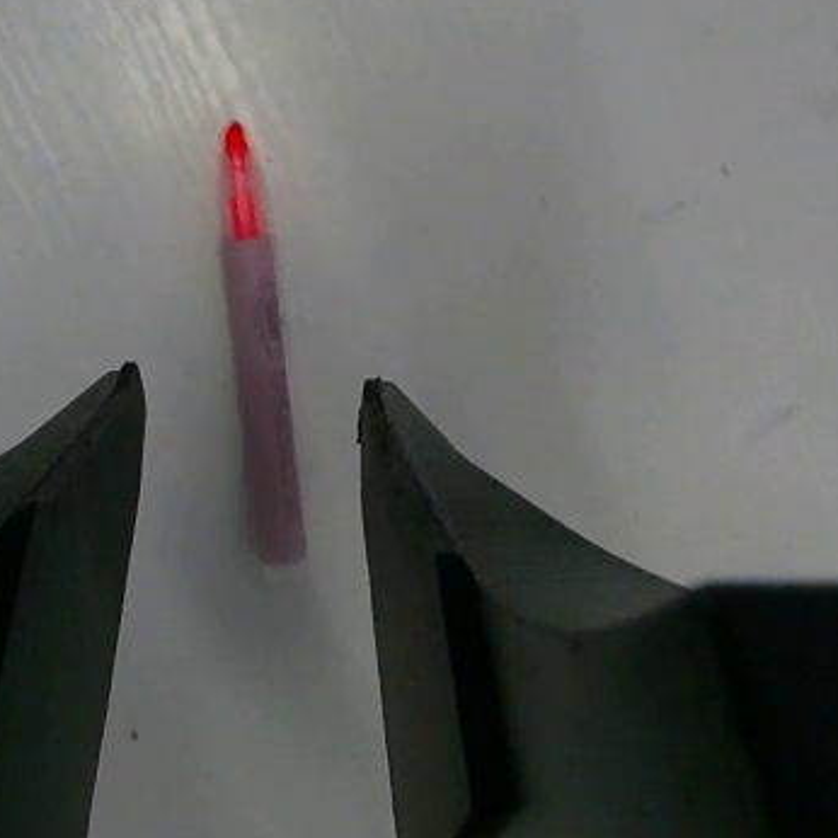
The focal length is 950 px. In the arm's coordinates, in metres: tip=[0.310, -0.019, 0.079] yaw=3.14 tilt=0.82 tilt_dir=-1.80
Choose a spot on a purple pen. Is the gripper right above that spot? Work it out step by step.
Purple pen: at (274, 497)
Spot straight below the gripper: (193, 334)
Offset right in the picture: about 0.019 m
Offset up in the picture: about -0.040 m
Picture right, in the arm's axes = (cos(yaw), sin(yaw)) = (cos(3.14), sin(3.14)) = (-1.000, 0.002)
Picture up, in the arm's axes = (-sin(yaw), cos(yaw)) = (-0.002, -1.000)
Move = offset right * picture right + offset up * picture up = 0.019 * (-1.000, 0.002) + (-0.040) * (-0.002, -1.000) = (-0.019, 0.040) m
New position = tip + move = (0.310, -0.019) + (-0.019, 0.040) = (0.291, 0.021) m
Distance to move = sqrt((-0.019)^2 + 0.040^2) = 0.044 m
Lined up (within 0.02 m)? 0.044 >= 0.02, so no
